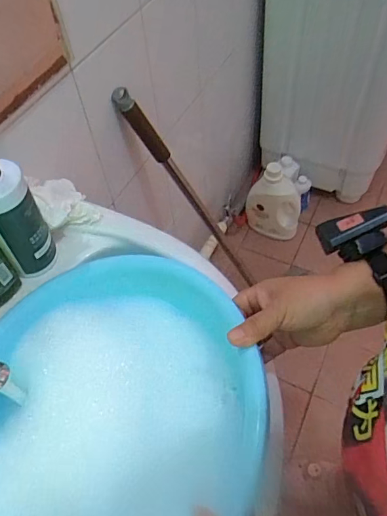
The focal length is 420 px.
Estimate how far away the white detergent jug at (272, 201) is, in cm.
151.6
